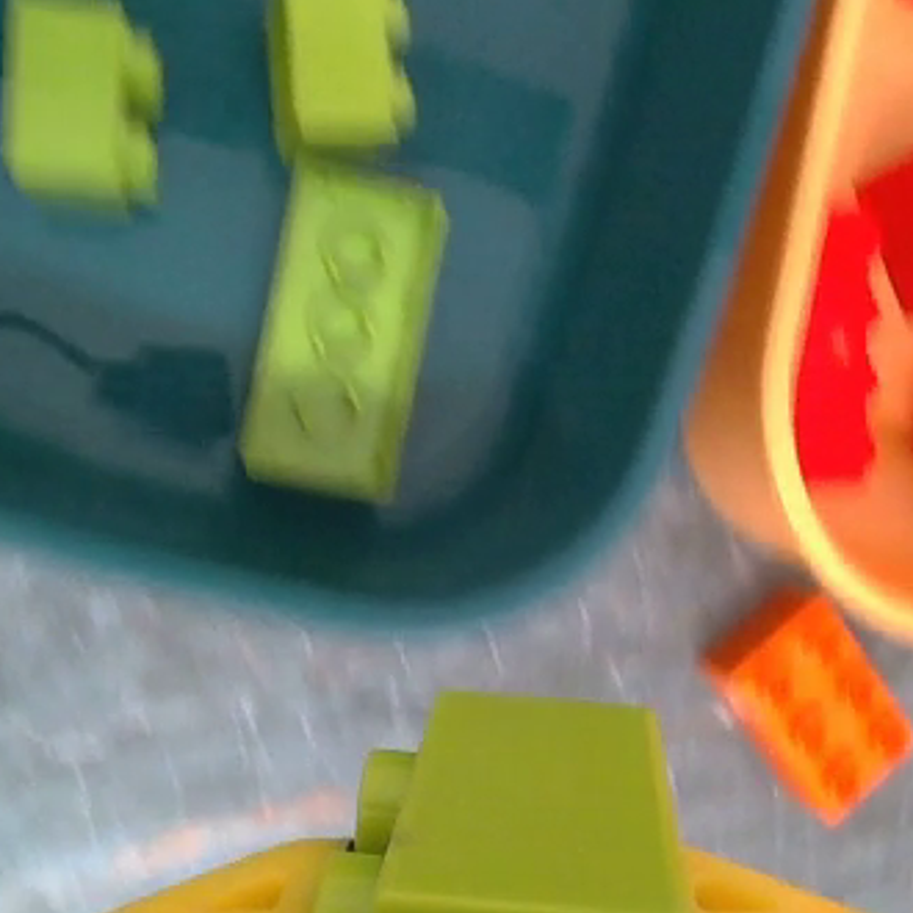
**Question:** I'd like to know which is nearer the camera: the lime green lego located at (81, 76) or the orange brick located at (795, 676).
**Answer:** the lime green lego

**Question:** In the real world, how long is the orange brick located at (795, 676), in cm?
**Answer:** ~5.2 centimeters

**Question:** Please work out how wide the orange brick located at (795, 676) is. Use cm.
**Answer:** ~3.4 centimeters

